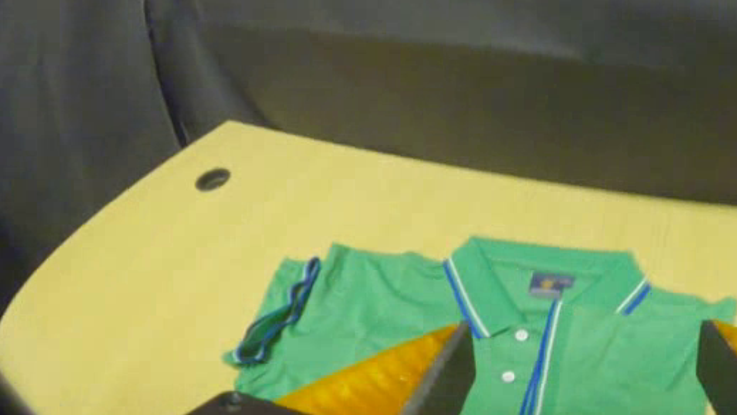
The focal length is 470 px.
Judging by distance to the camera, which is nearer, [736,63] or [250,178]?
[736,63]

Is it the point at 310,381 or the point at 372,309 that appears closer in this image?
the point at 310,381

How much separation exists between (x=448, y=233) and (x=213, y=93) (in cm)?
57.1

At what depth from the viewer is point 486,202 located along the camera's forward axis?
1.567ft

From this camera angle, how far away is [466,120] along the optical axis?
0.47 metres

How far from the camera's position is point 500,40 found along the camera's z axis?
376mm

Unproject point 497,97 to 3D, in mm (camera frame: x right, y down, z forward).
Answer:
(125, -123, 424)

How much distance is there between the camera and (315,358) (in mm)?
346

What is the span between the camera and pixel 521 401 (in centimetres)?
28.2

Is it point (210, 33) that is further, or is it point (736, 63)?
point (210, 33)

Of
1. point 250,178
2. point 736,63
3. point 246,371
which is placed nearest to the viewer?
point 736,63

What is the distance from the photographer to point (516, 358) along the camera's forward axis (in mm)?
314

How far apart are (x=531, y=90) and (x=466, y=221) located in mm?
163

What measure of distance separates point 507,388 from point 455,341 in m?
0.19

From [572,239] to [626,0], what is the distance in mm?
254

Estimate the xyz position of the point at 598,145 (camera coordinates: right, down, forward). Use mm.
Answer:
(223, -67, 399)

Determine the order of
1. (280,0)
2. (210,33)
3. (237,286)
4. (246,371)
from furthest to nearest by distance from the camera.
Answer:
1. (210,33)
2. (280,0)
3. (237,286)
4. (246,371)

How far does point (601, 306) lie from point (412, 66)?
32.6cm

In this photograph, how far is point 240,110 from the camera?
30.10 inches

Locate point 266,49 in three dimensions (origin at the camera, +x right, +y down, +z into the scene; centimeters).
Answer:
(-16.4, -23.5, 61.0)

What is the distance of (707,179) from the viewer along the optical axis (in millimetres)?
354

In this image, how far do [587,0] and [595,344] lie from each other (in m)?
0.31

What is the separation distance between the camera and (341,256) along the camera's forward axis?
1.446 ft
